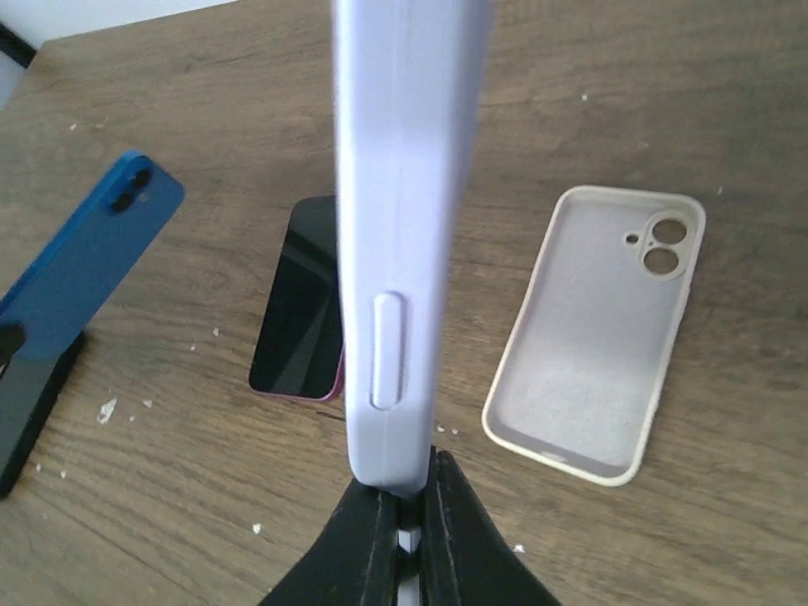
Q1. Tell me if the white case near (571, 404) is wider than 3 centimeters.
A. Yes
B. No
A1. A. Yes

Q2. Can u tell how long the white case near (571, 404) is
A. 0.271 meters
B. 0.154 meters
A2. B. 0.154 meters

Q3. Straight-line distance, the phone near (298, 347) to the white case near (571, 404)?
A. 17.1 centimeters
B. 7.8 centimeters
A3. A. 17.1 centimeters

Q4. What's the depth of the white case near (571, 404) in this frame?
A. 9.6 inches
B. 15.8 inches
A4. A. 9.6 inches

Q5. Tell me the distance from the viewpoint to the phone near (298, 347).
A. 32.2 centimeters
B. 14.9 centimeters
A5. A. 32.2 centimeters

